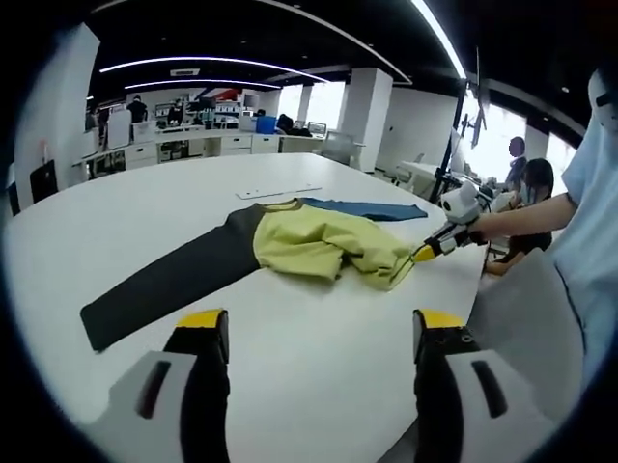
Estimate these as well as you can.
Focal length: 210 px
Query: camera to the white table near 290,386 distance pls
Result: Roughly 0.159 metres.
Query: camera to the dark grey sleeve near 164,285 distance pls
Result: Roughly 0.227 metres.
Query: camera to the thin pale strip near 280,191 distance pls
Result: Roughly 0.617 metres.
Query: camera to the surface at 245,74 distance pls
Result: Roughly 4.961 metres.
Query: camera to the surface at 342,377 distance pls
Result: Roughly 0.176 metres.
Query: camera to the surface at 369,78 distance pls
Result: Roughly 3.512 metres.
